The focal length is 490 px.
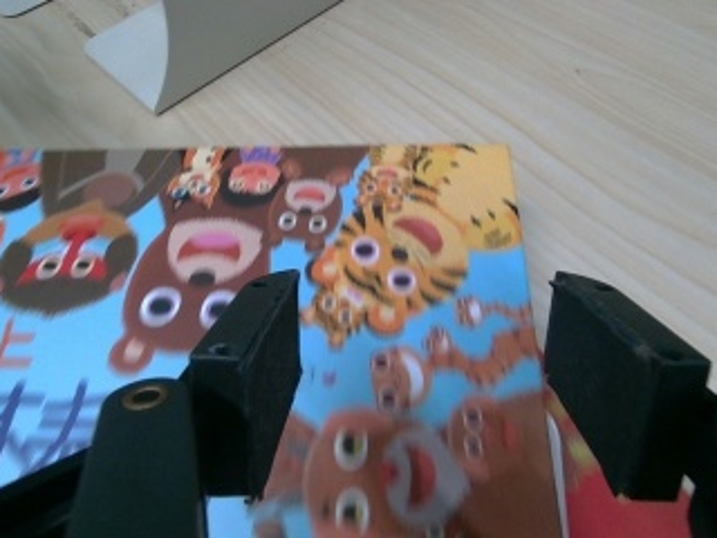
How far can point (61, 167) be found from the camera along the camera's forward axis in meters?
0.179

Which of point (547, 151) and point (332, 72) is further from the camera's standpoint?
point (332, 72)

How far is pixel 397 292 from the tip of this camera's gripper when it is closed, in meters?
0.031

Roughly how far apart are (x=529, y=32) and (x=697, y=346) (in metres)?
0.176

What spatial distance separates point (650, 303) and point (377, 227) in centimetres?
10.0

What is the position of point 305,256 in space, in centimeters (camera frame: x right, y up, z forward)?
(-1.6, 0.4, 15.2)

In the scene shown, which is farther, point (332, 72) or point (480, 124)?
point (332, 72)

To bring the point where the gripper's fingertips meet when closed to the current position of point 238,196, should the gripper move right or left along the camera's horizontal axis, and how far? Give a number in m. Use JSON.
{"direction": "left", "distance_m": 0.053}

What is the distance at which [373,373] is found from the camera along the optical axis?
13.1 centimetres

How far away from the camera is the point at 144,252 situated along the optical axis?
0.157 m

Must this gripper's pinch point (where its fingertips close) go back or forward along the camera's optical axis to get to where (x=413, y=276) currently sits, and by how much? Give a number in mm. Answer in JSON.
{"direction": "forward", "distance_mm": 33}

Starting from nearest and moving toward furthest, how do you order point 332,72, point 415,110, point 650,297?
point 650,297 < point 415,110 < point 332,72

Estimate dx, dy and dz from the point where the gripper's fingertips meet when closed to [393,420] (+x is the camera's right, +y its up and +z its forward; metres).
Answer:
(-0.004, -0.032, 0.012)

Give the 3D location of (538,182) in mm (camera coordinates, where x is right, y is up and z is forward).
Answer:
(75, 36, 198)

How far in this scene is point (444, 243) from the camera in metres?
0.151

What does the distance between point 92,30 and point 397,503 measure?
30.7 centimetres

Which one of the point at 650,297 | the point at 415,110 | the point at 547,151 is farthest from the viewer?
the point at 415,110

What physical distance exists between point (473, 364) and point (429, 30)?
199 millimetres

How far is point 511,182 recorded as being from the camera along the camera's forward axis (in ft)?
0.530

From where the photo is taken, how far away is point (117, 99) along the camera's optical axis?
25.2 centimetres

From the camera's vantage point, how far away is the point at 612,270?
174 millimetres

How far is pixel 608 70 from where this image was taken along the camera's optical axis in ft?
0.746

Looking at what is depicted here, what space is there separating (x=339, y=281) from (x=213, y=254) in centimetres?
4.1

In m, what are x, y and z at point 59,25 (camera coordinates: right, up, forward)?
(-0.178, 0.145, 0.294)

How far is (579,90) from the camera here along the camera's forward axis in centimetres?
22.3

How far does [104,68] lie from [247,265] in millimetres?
187

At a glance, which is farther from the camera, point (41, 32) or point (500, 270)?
point (41, 32)
